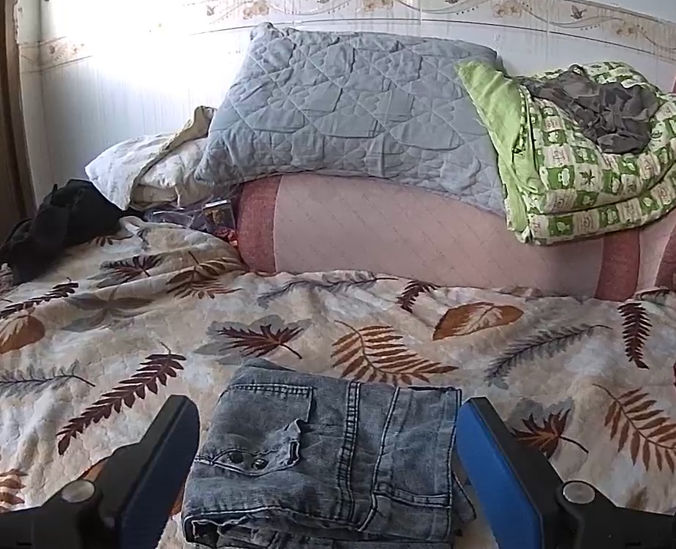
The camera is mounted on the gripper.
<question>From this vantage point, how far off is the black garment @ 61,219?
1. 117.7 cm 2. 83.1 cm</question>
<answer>2</answer>
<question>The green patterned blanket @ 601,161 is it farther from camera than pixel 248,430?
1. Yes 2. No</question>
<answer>1</answer>
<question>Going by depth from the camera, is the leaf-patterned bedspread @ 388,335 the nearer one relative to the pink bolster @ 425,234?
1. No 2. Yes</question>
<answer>2</answer>
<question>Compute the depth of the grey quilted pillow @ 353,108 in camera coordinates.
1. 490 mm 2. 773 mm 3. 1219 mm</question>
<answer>2</answer>
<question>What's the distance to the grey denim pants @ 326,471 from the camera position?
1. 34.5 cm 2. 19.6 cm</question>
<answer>1</answer>
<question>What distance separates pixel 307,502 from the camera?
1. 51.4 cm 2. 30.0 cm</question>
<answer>2</answer>
